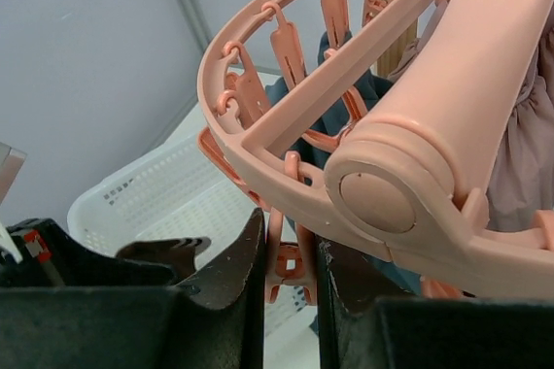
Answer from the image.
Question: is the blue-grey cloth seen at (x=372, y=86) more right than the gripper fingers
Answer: yes

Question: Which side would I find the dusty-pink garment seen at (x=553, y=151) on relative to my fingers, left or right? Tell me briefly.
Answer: To grasp the dusty-pink garment seen at (x=553, y=151), the jaws have to slide right.

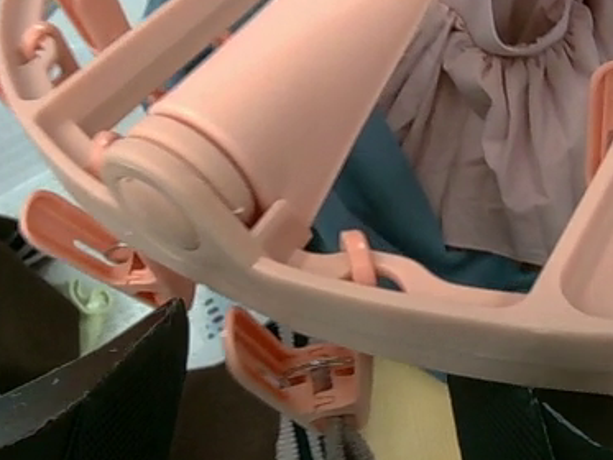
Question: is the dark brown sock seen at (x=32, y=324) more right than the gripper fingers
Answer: no

